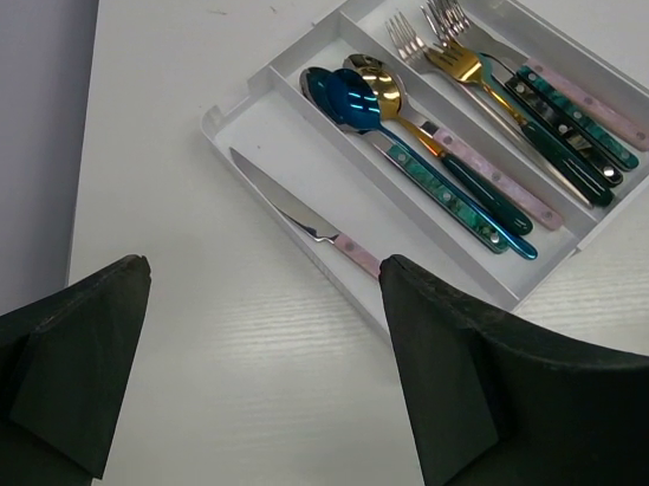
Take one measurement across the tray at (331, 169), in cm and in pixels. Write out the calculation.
Real size ~ 27.0 cm
Edge pixels: (334, 9), (559, 265)
Size in the image = sqrt((559 - 334)**2 + (265 - 9)**2) = 341 px
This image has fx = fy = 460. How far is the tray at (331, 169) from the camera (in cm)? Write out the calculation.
Depth = focal length * real size / size in the image = 460 * 27.0 / 341 = 36.4 cm
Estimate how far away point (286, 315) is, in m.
0.346
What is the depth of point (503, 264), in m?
0.341
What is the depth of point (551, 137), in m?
0.357
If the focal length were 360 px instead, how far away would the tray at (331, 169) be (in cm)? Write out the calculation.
Depth = focal length * real size / size in the image = 360 * 27.0 / 341 = 28.5 cm
